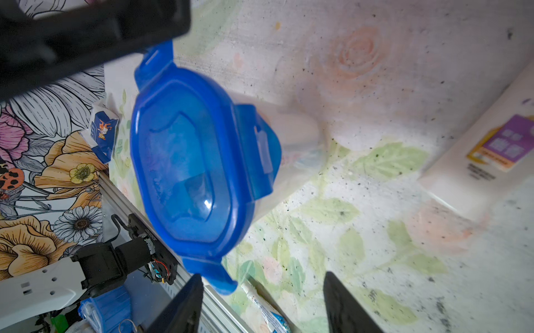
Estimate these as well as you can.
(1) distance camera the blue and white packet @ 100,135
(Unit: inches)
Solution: 17.1 inches
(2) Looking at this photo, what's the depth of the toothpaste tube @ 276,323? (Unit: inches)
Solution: 10.1 inches
